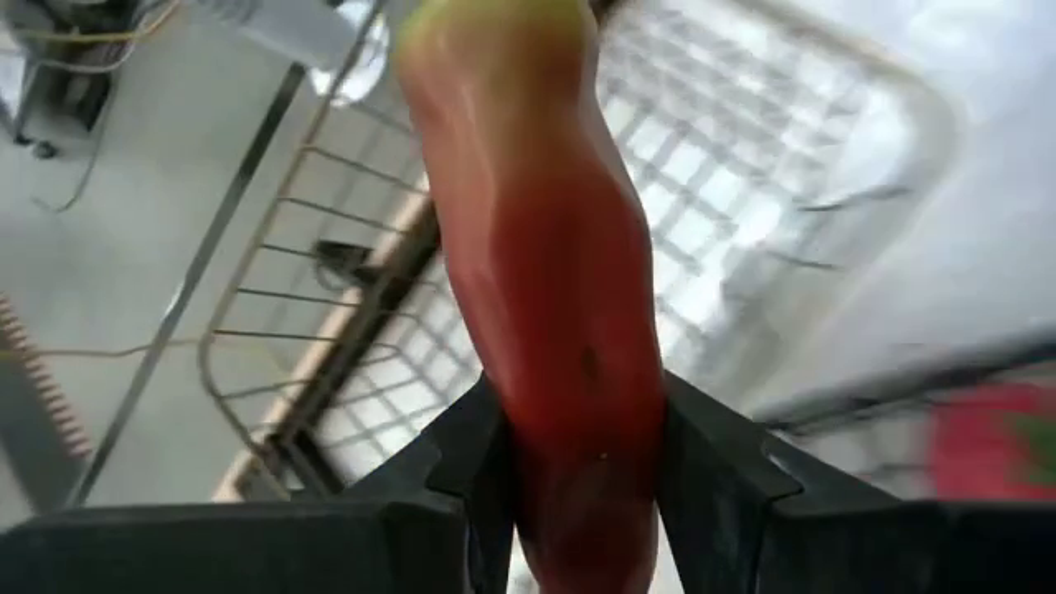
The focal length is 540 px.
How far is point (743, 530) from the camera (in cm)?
6.3
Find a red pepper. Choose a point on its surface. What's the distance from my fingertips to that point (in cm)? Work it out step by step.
Where the fingertips would meet: at (583, 395), depth ≈ 11.0 cm
Red pepper: at (545, 314), depth ≈ 7.7 cm
Forward = object depth - fingertip depth = 7.7 - 11.0 = -3.3 cm
Right of the fingertips ≈ -0.8 cm
Down from the fingertips ≈ -1.7 cm
Total distance = √(forward² + right² + down²) = √((-3.3)² + (-0.8)² + (-1.7)²) = 3.8 cm
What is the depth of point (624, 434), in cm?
8.4
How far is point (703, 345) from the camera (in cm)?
28.1
